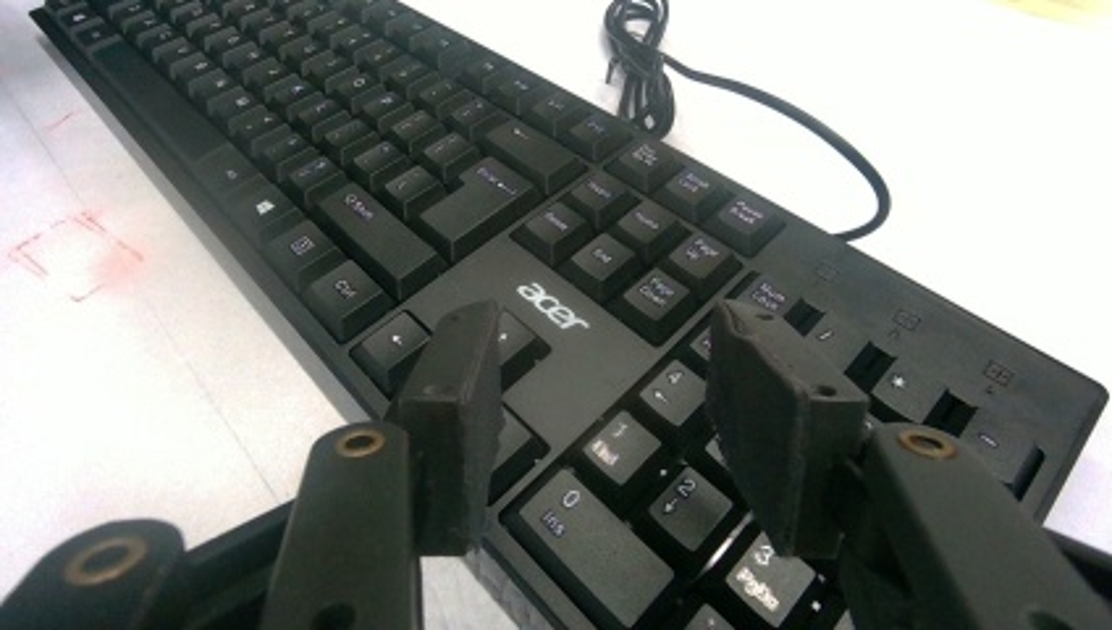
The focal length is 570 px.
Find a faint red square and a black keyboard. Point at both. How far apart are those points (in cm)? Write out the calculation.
Faint red square: pixel (72, 255), depth ≈ 19.5 cm
Black keyboard: pixel (410, 185), depth ≈ 17.9 cm
Offset across the image ≈ 12.3 cm
Depth offset = 19.5 − 17.9 = 1.6 cm
Straight-line distance = √(offset across the image² + depth offset²) = √(12.3² + 1.6²) = 12.4 cm
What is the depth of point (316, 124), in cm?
20.2
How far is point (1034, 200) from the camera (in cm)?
20.7
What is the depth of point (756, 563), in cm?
11.0
